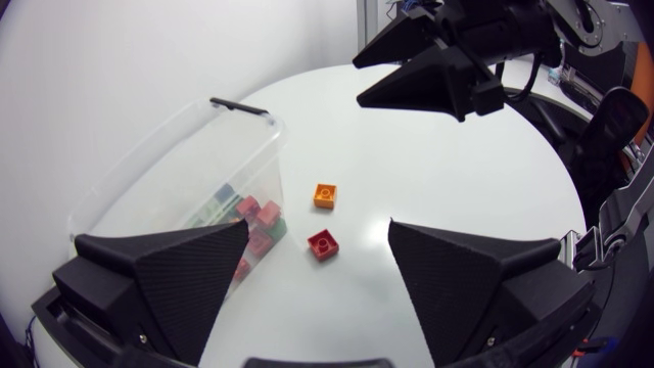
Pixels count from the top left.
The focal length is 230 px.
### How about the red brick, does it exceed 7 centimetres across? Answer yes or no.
No.

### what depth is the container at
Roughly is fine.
32 centimetres.

